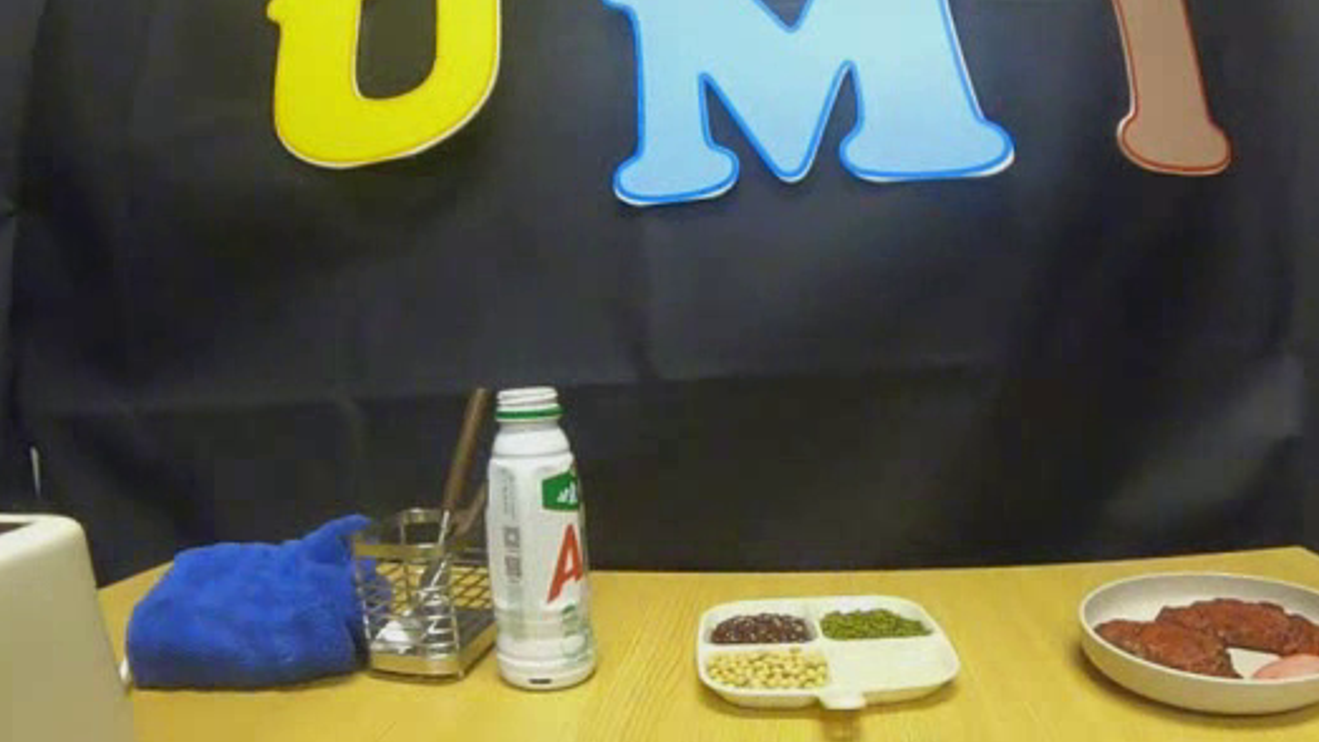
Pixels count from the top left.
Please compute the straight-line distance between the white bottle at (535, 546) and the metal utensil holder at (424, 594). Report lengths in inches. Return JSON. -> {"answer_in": 3.5}
